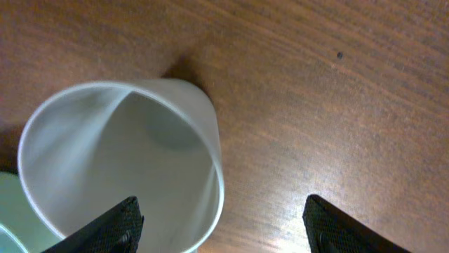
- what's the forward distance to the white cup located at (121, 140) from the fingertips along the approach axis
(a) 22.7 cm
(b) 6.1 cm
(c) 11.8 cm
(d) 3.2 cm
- (b)
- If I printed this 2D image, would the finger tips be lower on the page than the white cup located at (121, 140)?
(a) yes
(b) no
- (a)
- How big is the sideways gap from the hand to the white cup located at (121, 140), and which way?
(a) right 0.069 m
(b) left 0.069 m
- (b)
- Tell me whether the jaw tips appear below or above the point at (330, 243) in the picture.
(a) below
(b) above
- (b)
